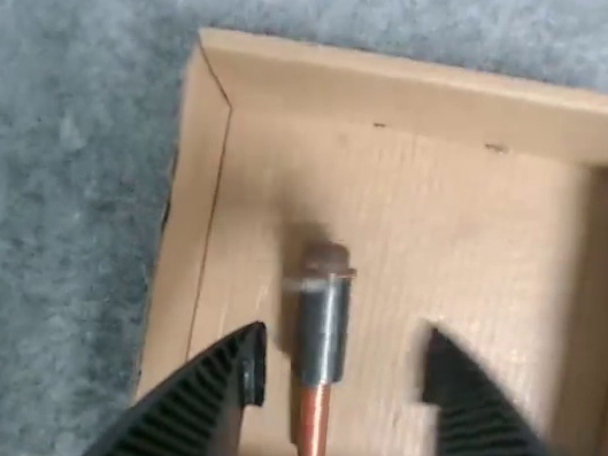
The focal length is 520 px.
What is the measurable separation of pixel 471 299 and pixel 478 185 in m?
0.041

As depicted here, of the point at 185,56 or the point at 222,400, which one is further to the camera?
the point at 185,56

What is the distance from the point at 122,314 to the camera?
190mm

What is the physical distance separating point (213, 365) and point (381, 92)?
0.089 meters

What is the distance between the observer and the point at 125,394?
18.9 centimetres

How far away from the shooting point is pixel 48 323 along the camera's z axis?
0.191 m

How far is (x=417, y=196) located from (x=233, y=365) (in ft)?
0.341

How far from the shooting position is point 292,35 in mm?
194

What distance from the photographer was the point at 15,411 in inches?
7.47

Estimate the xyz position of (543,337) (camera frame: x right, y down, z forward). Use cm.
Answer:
(8.6, 3.9, 18.4)

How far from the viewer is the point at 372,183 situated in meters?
0.189

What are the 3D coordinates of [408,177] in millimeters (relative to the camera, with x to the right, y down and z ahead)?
(38, -18, 188)

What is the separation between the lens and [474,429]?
9.1cm

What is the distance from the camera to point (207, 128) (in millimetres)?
166

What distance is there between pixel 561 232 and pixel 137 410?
0.516 ft
